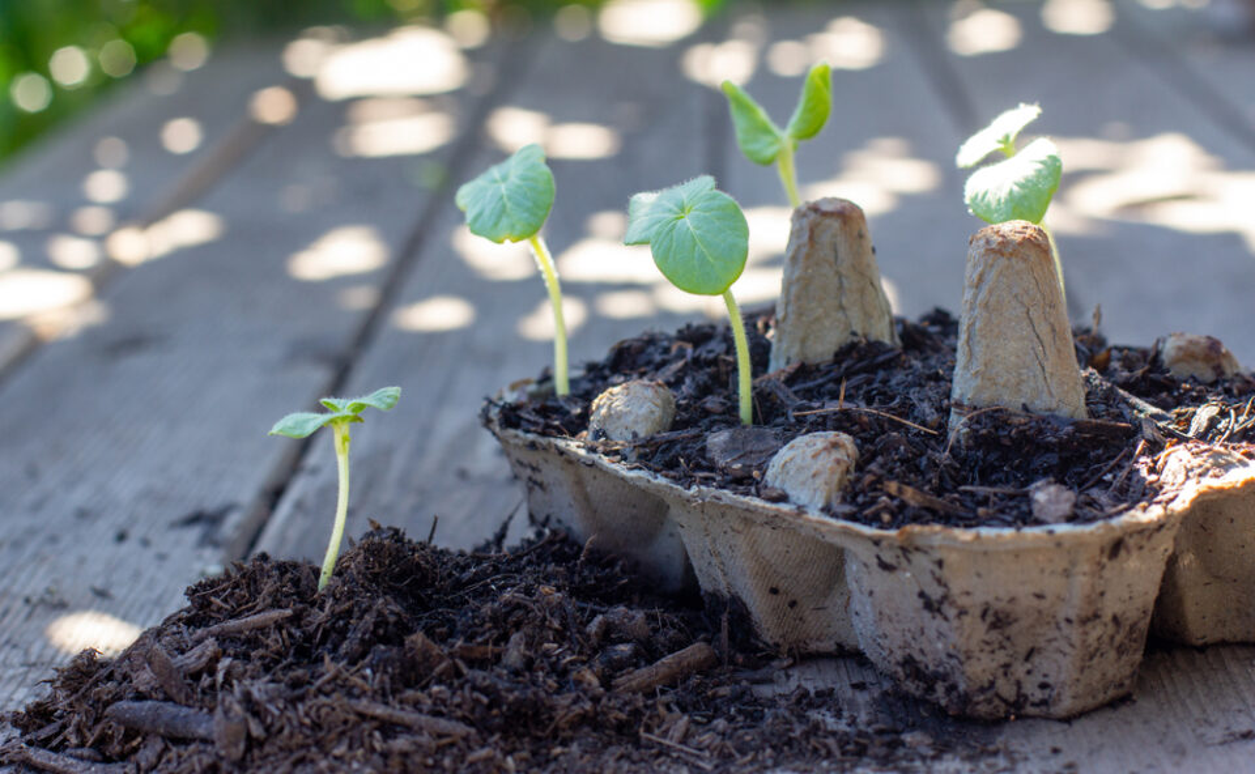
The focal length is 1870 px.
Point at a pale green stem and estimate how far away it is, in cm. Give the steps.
Pixel: (339, 502)
Endpoints: (320, 590), (347, 422)
Span in the image = √((347 − 320)² + (590 − 422)²) = 170 px
Physical span ≈ 3.2 cm
Distance from the camera = focal length × physical span ÷ span in the image = 1870 × 3.2 ÷ 170 = 35.2 cm
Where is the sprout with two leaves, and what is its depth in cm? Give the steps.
Pixel: (522, 220)
Endpoints: (501, 162), (569, 392)
Span in the image = √((569 − 501)² + (392 − 162)²) = 240 px
Physical span ≈ 4.7 cm
Distance from the camera = focal length × physical span ÷ span in the image = 1870 × 4.7 ÷ 240 = 36.6 cm
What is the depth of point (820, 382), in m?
0.38
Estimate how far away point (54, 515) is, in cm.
45.5
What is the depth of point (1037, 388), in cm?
34.9
